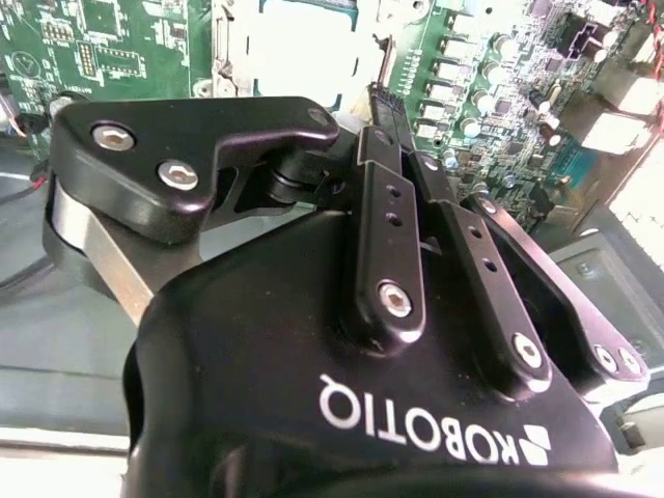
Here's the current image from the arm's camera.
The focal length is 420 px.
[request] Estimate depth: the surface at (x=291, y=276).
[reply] 6.7 cm
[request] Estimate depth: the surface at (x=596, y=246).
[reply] 20.2 cm
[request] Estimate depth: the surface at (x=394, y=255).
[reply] 7.3 cm
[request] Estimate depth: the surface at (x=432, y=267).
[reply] 8.7 cm
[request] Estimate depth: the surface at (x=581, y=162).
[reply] 22.3 cm
